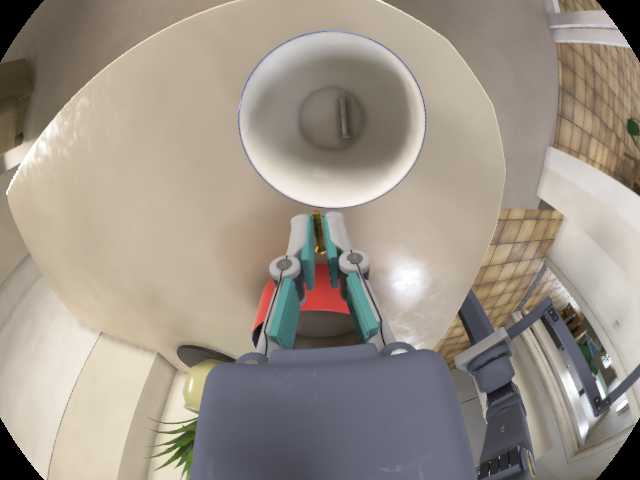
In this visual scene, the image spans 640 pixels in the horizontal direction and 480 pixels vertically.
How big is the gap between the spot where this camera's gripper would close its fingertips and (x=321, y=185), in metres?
0.088

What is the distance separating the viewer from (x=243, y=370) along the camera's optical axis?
50mm

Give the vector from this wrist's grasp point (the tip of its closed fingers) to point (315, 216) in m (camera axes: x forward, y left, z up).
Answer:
(0.001, 0.002, 0.016)

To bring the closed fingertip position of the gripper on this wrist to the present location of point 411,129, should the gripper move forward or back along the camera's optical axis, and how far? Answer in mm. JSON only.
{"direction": "forward", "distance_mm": 26}

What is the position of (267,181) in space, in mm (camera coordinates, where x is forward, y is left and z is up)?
(176, 44, 49)

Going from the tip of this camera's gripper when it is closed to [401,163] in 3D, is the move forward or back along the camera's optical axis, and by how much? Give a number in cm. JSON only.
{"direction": "forward", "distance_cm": 4.0}

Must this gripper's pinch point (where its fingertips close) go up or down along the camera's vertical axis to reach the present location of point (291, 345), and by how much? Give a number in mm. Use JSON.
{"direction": "down", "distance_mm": 45}

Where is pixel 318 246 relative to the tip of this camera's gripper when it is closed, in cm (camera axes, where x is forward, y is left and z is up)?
(1.6, 0.1, -0.4)

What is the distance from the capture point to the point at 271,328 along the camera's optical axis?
0.076 m

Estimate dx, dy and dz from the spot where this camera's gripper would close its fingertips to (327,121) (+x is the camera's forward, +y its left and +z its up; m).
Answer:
(0.064, -0.008, 0.121)

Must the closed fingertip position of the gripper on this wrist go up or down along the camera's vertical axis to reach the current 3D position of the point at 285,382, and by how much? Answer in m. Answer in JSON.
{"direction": "down", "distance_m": 0.035}

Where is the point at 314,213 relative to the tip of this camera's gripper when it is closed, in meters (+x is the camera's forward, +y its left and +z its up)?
(0.000, 0.003, 0.017)

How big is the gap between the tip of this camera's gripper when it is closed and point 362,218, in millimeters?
149

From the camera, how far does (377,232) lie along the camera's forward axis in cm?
28.3

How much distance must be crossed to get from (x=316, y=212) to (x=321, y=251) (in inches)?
1.16

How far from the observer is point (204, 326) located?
1.398 ft

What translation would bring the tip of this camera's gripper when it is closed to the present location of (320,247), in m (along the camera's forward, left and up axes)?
(0.016, -0.001, -0.004)

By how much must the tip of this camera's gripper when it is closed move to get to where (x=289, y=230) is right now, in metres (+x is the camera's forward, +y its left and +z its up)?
(0.147, 0.039, 0.013)
